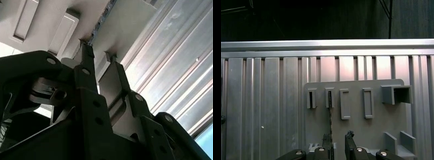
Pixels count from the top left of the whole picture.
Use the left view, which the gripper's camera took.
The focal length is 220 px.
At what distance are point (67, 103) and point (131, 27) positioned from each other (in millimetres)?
173

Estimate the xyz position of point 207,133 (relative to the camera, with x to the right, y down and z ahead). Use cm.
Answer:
(14.4, 7.8, 32.5)

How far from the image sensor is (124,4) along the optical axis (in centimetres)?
24.3

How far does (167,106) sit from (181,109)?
0.072ft

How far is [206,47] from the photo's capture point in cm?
28.5

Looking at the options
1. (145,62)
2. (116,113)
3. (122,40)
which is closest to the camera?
(116,113)

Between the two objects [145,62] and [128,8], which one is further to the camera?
[145,62]

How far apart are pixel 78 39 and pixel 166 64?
0.121m

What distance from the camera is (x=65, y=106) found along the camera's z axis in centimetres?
10.9

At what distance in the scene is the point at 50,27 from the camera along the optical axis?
249mm

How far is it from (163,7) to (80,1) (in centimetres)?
9.6

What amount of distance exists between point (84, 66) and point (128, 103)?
3.3cm

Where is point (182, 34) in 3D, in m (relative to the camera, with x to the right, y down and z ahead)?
(0.091, -0.056, 0.273)

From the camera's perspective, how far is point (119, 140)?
9.1cm

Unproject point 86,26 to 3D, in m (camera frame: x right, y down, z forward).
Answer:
(-0.024, -0.063, 0.253)

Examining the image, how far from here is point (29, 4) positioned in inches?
8.89

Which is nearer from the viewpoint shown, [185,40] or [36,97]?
[36,97]

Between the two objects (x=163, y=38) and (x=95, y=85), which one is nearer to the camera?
(x=95, y=85)

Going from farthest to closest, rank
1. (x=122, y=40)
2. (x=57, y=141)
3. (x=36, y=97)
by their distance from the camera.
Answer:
(x=122, y=40) > (x=36, y=97) > (x=57, y=141)

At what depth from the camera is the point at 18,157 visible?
0.061m

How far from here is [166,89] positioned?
316mm

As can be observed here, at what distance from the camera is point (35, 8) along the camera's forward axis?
0.229 metres

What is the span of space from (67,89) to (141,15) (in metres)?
0.169
